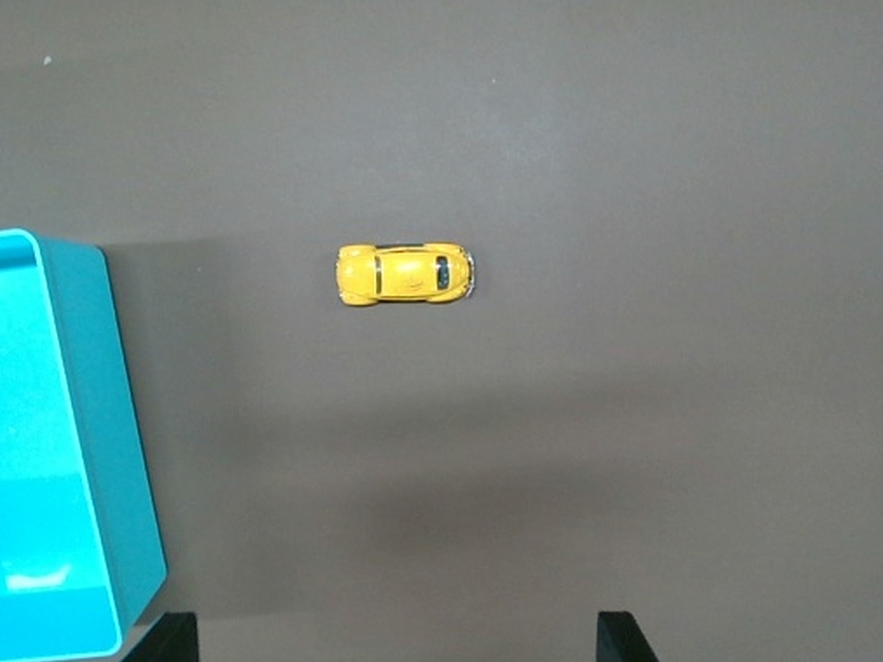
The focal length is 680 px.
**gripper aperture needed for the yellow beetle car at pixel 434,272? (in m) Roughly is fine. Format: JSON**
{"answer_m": 0.04}

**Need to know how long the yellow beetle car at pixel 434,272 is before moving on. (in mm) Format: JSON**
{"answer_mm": 106}

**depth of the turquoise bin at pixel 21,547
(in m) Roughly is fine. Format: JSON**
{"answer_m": 0.61}

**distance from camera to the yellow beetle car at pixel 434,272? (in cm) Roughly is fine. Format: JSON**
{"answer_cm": 52}

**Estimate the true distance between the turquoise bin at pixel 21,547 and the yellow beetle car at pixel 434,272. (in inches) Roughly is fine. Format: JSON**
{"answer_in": 18}

